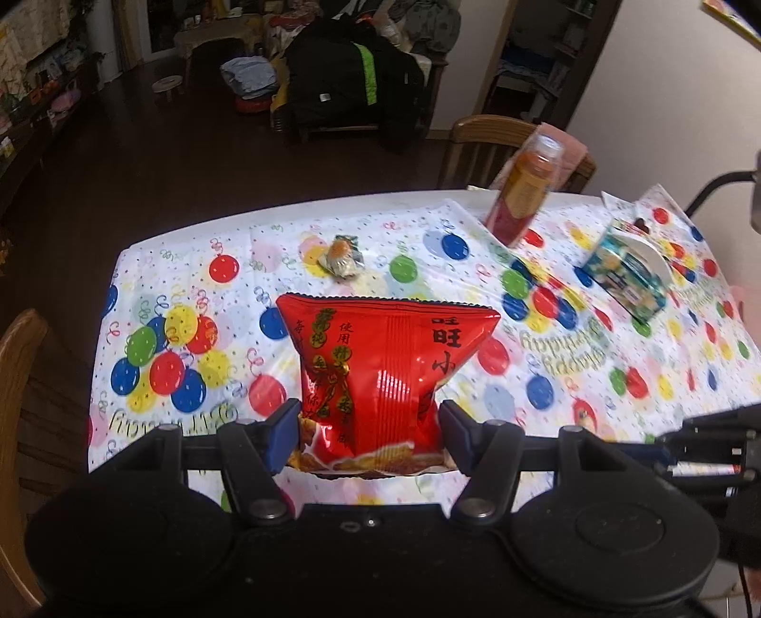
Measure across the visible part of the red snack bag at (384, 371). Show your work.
True size: about 7.3 cm
Endpoints: (379, 471), (388, 299)
Size in the image = sqrt((388 - 379)^2 + (471 - 299)^2) = 172 px
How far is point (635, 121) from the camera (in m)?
0.752
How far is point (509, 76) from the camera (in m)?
2.543
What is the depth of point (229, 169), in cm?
162.6
